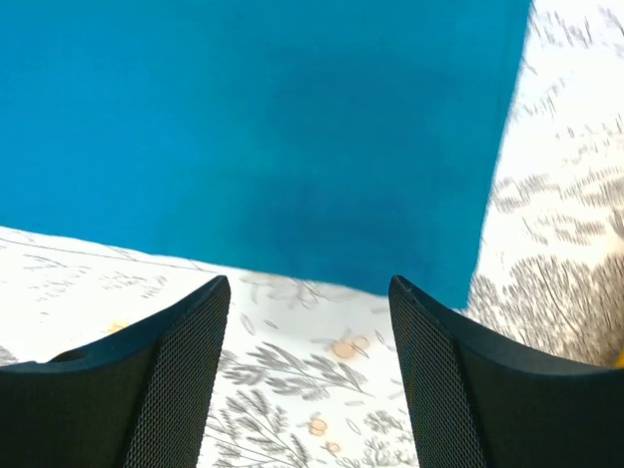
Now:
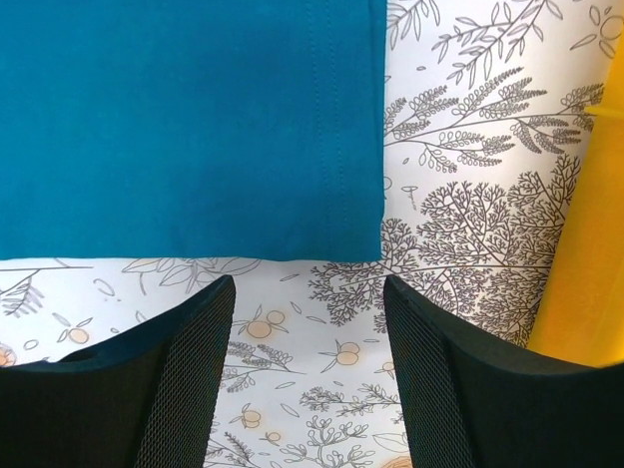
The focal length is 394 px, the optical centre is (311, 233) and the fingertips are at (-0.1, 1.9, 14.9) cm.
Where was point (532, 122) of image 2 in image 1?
out of view
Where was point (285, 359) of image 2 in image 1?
[360, 380]
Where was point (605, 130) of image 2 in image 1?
out of view
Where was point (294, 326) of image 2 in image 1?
[374, 353]
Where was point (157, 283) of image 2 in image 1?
[268, 296]
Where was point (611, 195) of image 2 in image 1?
out of view
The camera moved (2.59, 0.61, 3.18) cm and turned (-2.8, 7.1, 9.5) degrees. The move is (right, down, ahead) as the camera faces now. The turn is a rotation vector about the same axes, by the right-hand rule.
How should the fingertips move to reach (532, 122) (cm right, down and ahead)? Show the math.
Same point in image 1: out of view, so can't triangulate
Depth by eye ≈ 15.3 cm
Right of the camera = (x - centre x) · depth / focal length = (532 - 311) · 15.3 / 394 = 8.6 cm
Down from the camera = (y - centre y) · depth / focal length = (122 - 233) · 15.3 / 394 = -4.3 cm
Offset = (right, down, depth) - fingertips = (8.6, -4.3, 15.3) - (-0.1, 1.9, 14.9) = (8.7, -6.2, 0.4) cm
Between the fingers? no
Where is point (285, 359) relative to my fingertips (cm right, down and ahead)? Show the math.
Same point in image 1: (360, 380)
Lens distortion: small
With the camera's turn undone = (360, 380) rotated by (2.8, -7.1, -9.5) degrees = (332, 351)
Shift in x = 332 - 285 = 47 px
Pixels from centre = 332 - 311 = 21 px
Depth = (focal length · move right - pixels from centre · move ahead) / shift = (394 · 2.59 - 21 · 3.18) / 47 = (1020.46 - 66.78) / 47 = 953.68 / 47 = 20.3 cm
Right of the camera = (x - centre x) · depth / focal length = (285 - 311) · 20.3 / 394 = -1.3 cm
Down from the camera = (y - centre y) · depth / focal length = (359 - 233) · 20.3 / 394 = 6.5 cm
Offset = (right, down, depth) - fingertips = (-1.3, 6.5, 20.3) - (-0.1, 1.9, 14.9) = (-1.2, 4.6, 5.4) cm
Between the fingers? no
